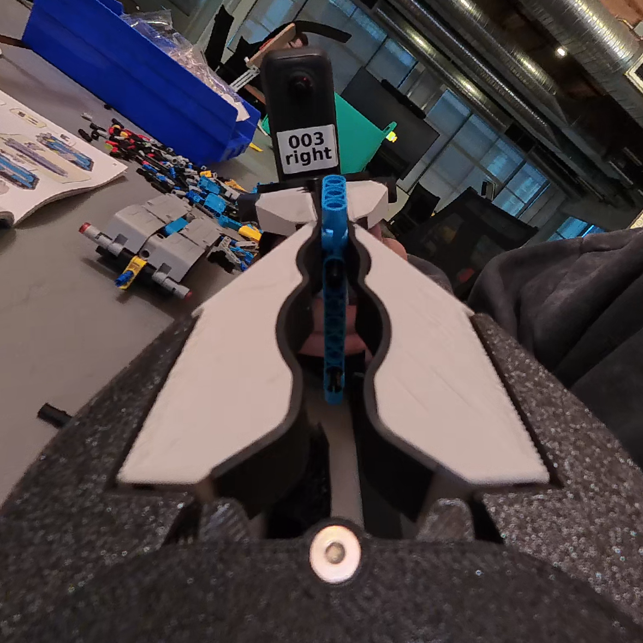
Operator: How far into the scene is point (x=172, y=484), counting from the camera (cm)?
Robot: 6.7 centimeters
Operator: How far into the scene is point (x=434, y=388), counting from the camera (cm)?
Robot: 7.8 centimeters
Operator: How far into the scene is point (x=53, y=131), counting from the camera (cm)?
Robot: 39.2 centimeters
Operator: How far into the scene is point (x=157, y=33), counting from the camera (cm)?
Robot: 62.9 centimeters
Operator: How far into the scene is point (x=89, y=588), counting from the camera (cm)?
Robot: 5.4 centimeters
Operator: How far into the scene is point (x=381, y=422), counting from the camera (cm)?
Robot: 7.4 centimeters
